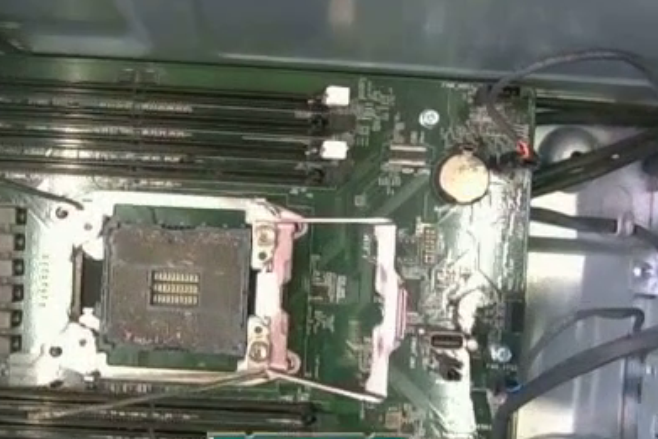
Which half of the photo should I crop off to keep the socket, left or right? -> right
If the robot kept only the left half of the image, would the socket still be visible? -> yes
